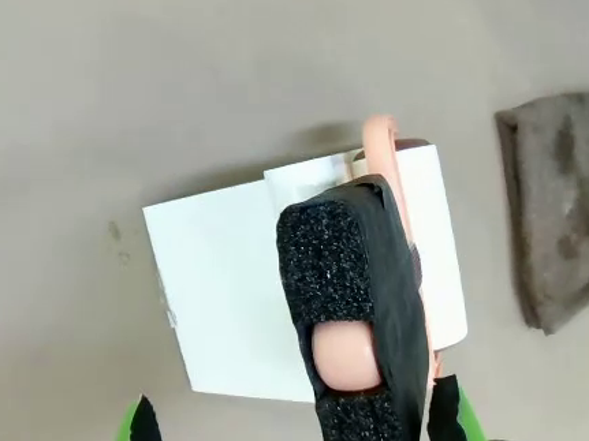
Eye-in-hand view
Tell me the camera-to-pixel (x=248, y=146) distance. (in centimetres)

Approx. 26.4 cm

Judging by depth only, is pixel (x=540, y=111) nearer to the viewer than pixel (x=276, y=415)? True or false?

False

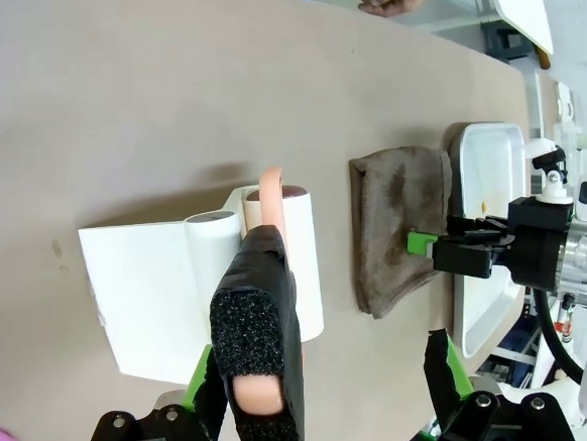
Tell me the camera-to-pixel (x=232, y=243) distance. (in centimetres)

Approx. 16.2 cm

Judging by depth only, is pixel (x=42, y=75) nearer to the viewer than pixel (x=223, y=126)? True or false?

True

